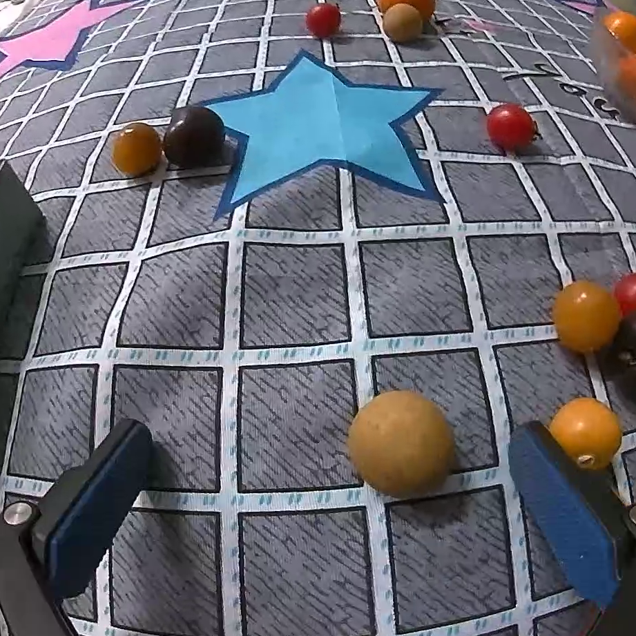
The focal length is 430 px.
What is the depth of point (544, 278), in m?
0.139
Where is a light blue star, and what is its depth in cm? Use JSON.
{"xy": [325, 126], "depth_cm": 18.1}
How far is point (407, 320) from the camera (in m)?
0.131
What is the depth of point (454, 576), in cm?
9.2
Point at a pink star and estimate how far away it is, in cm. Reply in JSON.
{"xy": [49, 40], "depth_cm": 27.9}
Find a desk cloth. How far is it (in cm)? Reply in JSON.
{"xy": [297, 313], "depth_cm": 13.3}
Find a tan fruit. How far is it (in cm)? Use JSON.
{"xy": [401, 442], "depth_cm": 9.3}
